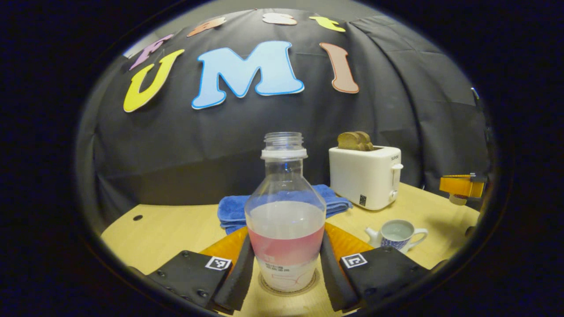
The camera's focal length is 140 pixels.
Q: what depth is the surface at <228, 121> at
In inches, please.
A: 15.9
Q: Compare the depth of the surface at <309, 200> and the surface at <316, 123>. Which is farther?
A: surface at <316, 123>
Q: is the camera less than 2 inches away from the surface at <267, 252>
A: No
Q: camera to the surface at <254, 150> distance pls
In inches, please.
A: 16.8
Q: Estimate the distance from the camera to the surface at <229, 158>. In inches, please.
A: 16.7
